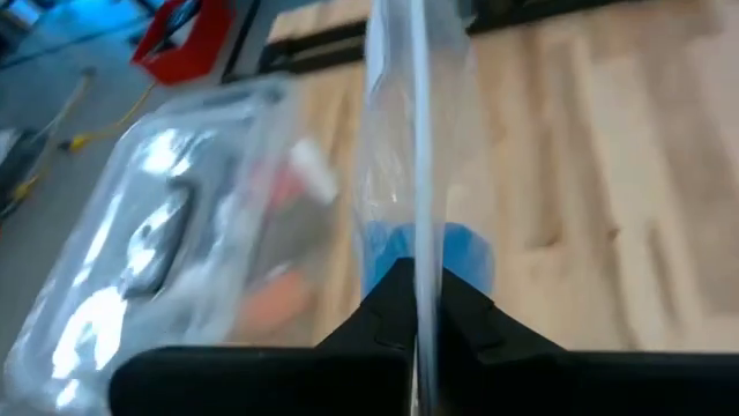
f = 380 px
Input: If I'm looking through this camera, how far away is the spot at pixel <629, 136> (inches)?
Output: Looks like 14.0 in.
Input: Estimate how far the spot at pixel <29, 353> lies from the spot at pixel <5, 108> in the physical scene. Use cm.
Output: Estimated: 393.7 cm.
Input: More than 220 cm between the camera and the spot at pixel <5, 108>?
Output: Yes
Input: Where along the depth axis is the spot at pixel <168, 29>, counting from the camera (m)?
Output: That's 2.099 m.
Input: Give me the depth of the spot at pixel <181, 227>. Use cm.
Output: Its depth is about 29.0 cm.
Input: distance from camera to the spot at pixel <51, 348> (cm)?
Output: 28.6 cm, roughly.
